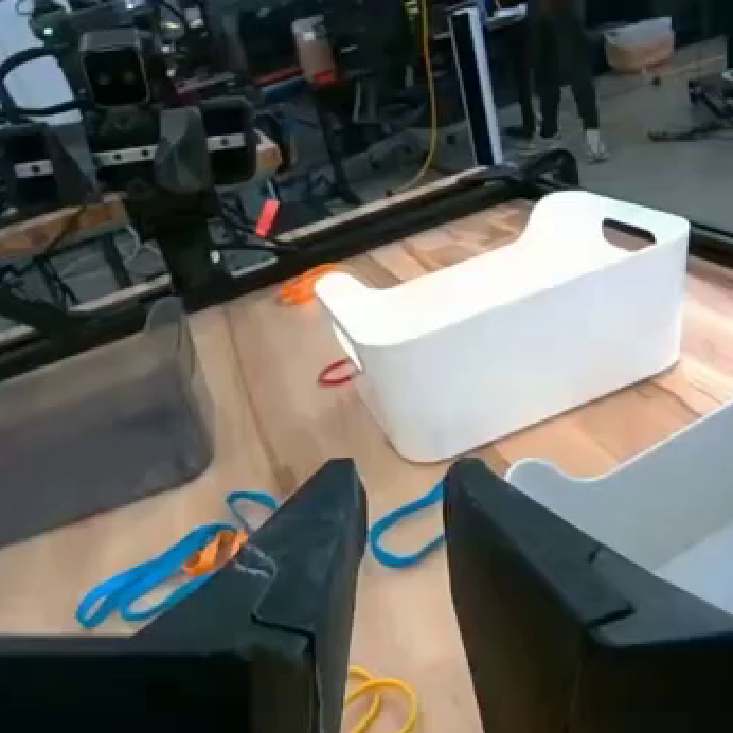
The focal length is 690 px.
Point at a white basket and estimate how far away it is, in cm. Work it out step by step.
Location: (507, 337)
Edge pixels: (363, 376), (685, 259)
Size in pixels = √((685 - 363)² + (376 - 259)²) = 343 px
Real size ≈ 18.0 cm
Distance = focal length · real size / size in pixels = 690 · 18.0 / 343 = 36.2 cm
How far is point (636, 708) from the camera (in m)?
0.053
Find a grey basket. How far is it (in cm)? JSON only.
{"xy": [60, 443], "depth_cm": 40.0}
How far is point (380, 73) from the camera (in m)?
3.589
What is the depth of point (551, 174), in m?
0.753
